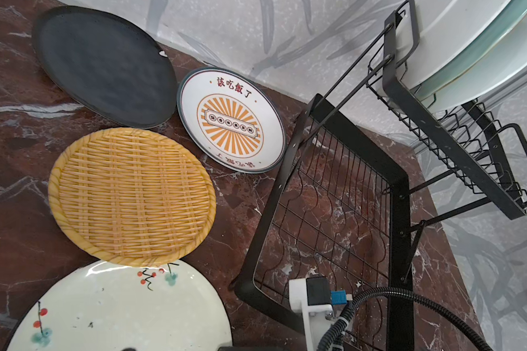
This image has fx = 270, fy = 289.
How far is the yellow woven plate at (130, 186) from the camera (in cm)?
33.8
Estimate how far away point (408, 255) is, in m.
0.499
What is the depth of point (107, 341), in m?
0.269
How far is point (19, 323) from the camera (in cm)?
24.0
